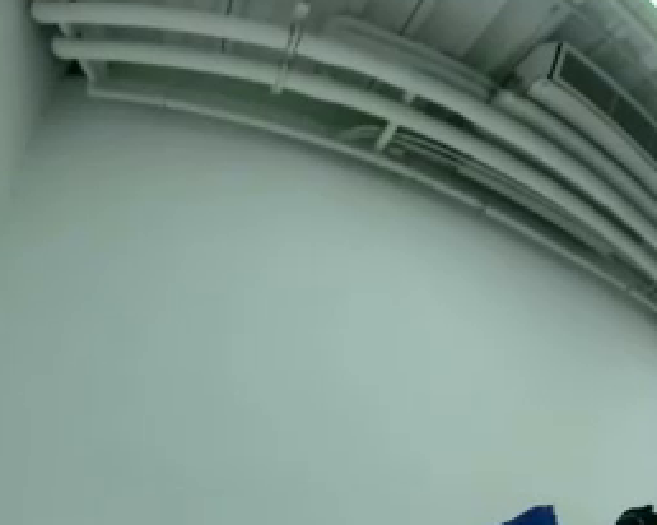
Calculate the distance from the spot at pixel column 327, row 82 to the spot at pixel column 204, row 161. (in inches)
About 22.8 inches apart.
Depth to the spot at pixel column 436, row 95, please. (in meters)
It's 1.634 meters away.
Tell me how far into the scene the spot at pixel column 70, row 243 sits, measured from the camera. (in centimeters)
Its depth is about 128.9 centimeters.
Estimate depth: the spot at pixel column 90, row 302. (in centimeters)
Maybe 122.3 centimeters.
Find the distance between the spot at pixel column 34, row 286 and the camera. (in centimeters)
The spot at pixel column 34, row 286 sits about 116.8 centimeters away.
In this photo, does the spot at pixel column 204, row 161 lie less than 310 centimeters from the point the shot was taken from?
Yes
